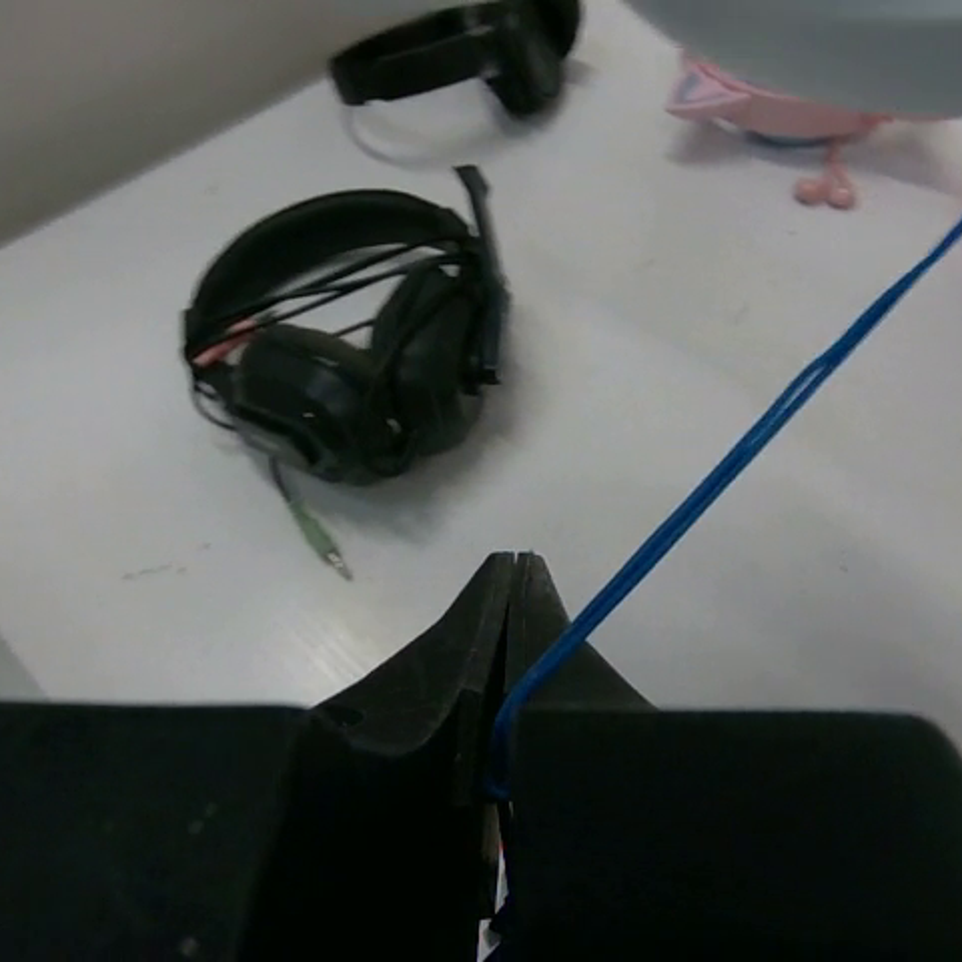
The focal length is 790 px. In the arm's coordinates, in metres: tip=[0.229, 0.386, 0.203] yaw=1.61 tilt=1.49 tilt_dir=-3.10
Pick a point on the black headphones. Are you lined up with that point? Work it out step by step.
Black headphones: pixel (347, 411)
Where the gripper would land if it went straight down: (555, 806)
Offset right in the picture ≈ -0.083 m
Offset up in the picture ≈ 0.139 m
Picture right, in the arm's axes = (cos(yaw), sin(yaw)) = (cos(1.61), sin(1.61)) = (-0.039, 0.999)
Picture up, in the arm's axes = (-sin(yaw), cos(yaw)) = (-0.999, -0.039)
Move = offset right * picture right + offset up * picture up = -0.083 * (-0.039, 0.999) + 0.139 * (-0.999, -0.039) = (-0.136, -0.088) m
Target = tip + move = (0.229, 0.386) + (-0.136, -0.088) = (0.093, 0.298) m
Length of the move = sqrt((-0.136)^2 + (-0.088)^2) = 0.162 m
Lined up (within 0.02 m)? 0.162 >= 0.02, so no
